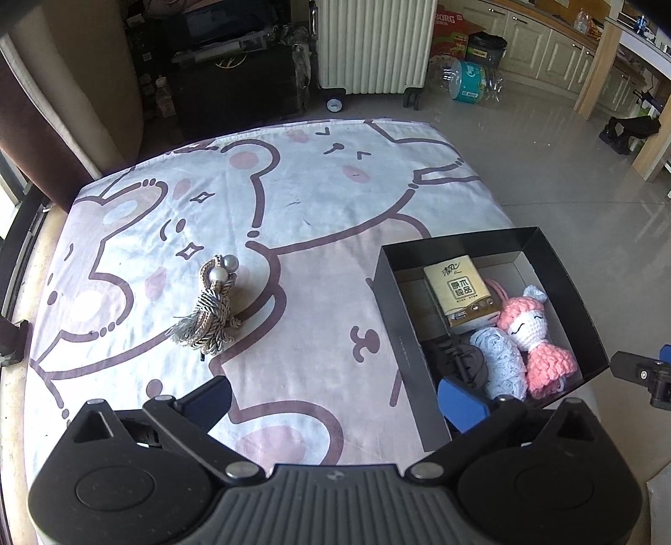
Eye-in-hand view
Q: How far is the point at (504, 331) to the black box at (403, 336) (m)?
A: About 0.111 m apart.
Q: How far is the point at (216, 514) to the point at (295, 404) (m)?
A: About 0.227 m apart.
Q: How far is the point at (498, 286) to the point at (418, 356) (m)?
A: About 0.159 m apart.
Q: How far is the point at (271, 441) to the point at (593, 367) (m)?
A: About 0.324 m apart.
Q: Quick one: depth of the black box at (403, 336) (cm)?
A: 25.2 cm.
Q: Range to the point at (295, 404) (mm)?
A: 267 mm or so.
